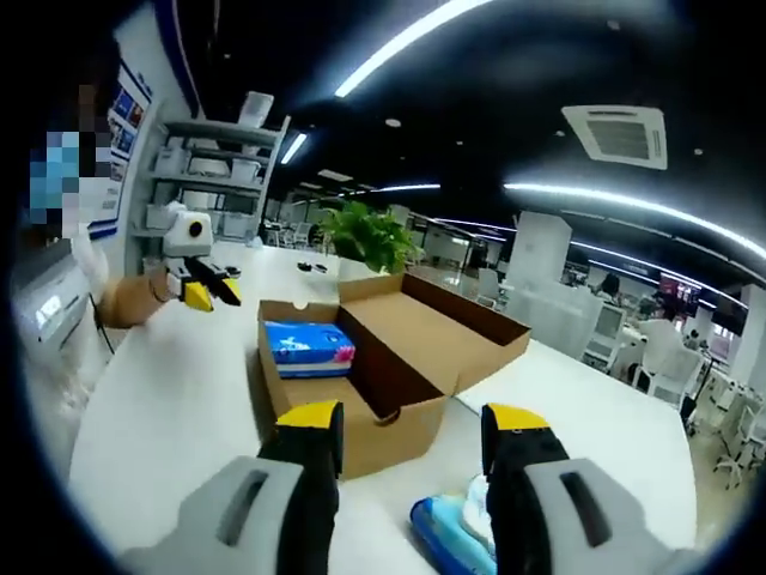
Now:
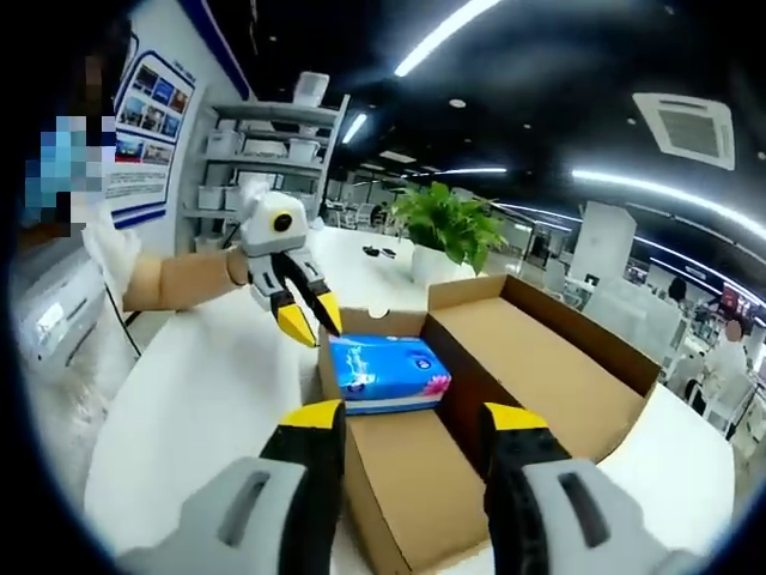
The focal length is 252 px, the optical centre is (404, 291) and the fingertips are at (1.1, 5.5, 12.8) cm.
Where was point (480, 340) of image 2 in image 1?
[382, 324]
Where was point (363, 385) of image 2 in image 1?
[287, 352]
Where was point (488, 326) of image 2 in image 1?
[391, 314]
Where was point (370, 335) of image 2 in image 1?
[295, 322]
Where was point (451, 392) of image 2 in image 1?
[358, 361]
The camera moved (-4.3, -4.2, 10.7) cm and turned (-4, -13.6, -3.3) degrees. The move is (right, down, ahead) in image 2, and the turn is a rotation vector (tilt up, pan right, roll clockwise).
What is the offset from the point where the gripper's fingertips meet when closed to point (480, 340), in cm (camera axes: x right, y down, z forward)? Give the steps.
In image 1: (382, 324)
Lens distortion: too large to triangulate
Depth ≈ 29.8 cm
Right of the camera ≈ 9.4 cm
Down from the camera ≈ 6.1 cm
Offset = (right, down, depth) - fingertips = (9.4, 6.1, 29.8) - (1.1, 5.5, 12.8) = (8.3, 0.6, 17.0) cm
Between the fingers? no
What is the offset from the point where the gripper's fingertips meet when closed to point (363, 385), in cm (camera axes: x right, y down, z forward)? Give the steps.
In image 1: (287, 352)
Lens distortion: small
Corrected for the turn = (287, 352) rotated by (4, 13.6, 3.3) degrees = (352, 325)
Disparity in y = 325 - 385 = -60 px
Pixels from centre = 325 - 291 = 34 px
Depth = (focal length * move down - pixels from centre * move ahead) / disparity = (252 * (-4.2) - 34 * 10.7) / (-60) = (-1058.4 - 363.8) / (-60) = -1422.2 / (-60) = 23.7 cm
Right of the camera ≈ -4.1 cm
Down from the camera ≈ 9.3 cm
Offset = (right, down, depth) - fingertips = (-4.1, 9.3, 23.7) - (1.1, 5.5, 12.8) = (-5.2, 3.8, 10.9) cm
Between the fingers? no
